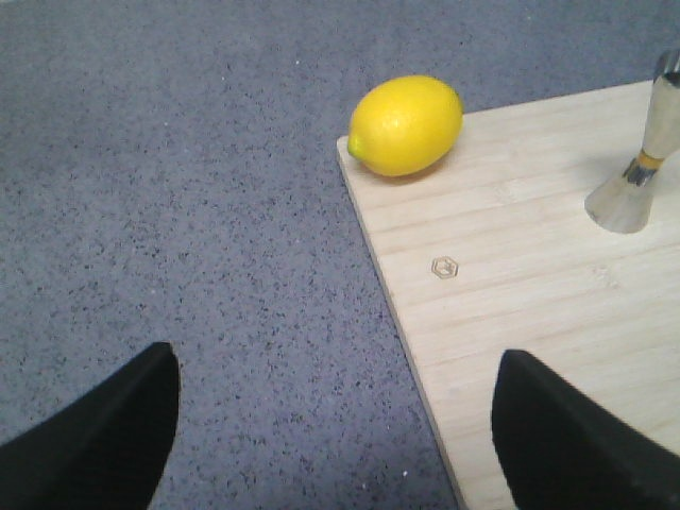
**Can you tell how far point 267,375 is from the camera in centimeters? Number only.**
31.3

**Distance of point 117,122 from the lens in centimeters? Number only.**
45.0

**Which has the larger distance to the camera, point 514,219 or point 131,34?**
point 131,34

**Range to point 17,188 in centimeters? Number only.**
40.7

**How far into the scene is point 189,235, counting from the camera in centimeters? Number only.**
37.7

